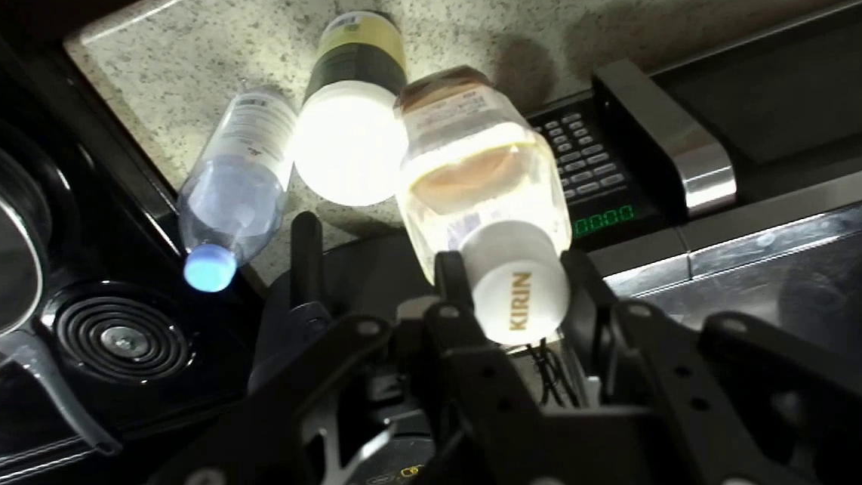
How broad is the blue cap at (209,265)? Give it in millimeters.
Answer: about 32 mm
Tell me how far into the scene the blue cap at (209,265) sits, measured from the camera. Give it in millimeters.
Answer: about 374 mm
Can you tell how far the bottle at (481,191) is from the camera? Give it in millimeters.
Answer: about 192 mm
